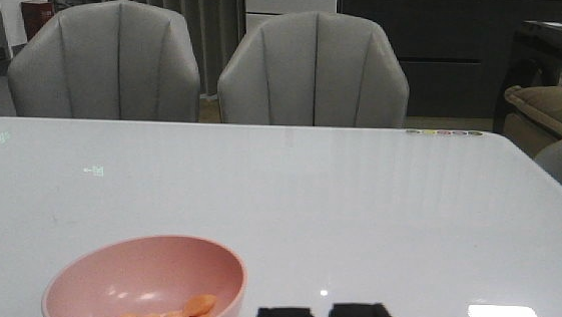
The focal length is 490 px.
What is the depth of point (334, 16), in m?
1.315
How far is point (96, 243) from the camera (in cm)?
50.8
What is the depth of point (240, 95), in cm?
123.3
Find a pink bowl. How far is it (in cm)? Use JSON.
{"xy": [148, 274], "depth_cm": 40.1}
